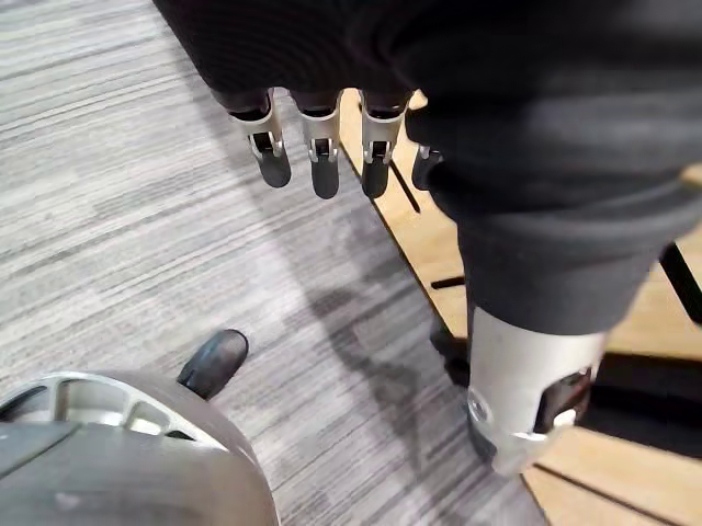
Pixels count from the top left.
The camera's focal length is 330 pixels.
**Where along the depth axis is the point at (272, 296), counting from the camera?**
Around 60.0 cm.

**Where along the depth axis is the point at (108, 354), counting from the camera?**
Around 51.2 cm.

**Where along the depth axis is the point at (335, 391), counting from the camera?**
Around 60.7 cm.

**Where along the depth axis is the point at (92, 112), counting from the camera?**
Around 58.0 cm.

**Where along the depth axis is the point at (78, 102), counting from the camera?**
Around 57.7 cm.

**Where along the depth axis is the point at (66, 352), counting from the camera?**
Around 50.1 cm.

